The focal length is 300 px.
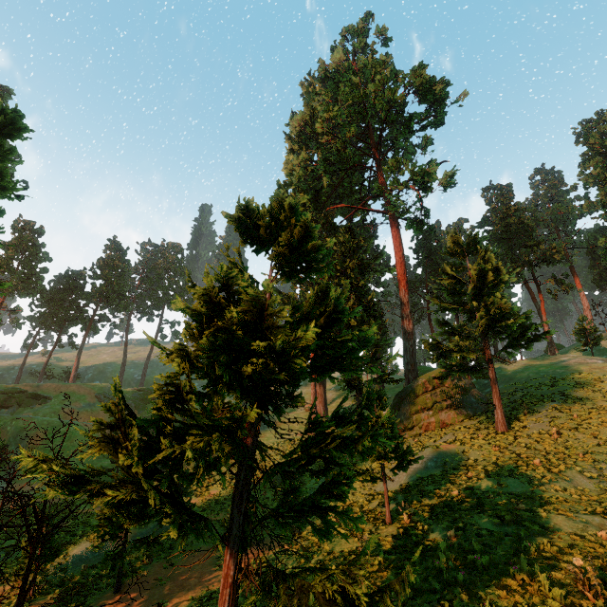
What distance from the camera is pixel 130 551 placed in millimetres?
17859

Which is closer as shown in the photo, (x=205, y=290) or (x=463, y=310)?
(x=205, y=290)

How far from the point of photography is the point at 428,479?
17.7m

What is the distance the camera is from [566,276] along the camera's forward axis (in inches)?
1678

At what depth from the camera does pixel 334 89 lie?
1777 inches

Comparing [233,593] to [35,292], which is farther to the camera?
[35,292]

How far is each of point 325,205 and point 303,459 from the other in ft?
144

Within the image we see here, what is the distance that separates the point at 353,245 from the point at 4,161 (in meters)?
28.4

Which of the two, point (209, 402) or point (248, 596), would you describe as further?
point (248, 596)

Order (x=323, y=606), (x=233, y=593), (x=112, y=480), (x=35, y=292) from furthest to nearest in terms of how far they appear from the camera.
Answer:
(x=35, y=292) → (x=112, y=480) → (x=233, y=593) → (x=323, y=606)

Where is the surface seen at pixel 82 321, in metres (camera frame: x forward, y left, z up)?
(60.38, 43.87, -3.68)

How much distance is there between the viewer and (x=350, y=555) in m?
12.4

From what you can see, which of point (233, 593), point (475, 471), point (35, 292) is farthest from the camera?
point (35, 292)

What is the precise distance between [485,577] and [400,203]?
2946 cm

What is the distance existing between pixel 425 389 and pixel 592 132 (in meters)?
67.7

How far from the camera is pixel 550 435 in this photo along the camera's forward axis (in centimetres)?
1945

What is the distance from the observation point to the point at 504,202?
2343 inches

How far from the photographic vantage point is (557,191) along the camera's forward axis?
68.2 metres

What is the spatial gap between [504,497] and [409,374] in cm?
2076

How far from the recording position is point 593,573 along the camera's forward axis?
693cm

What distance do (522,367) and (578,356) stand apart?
623 cm

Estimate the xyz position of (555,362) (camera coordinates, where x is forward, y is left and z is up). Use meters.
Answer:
(34.06, -28.26, -6.65)

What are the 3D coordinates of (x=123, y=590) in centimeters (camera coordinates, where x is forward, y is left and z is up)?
(1459, 864, -1380)
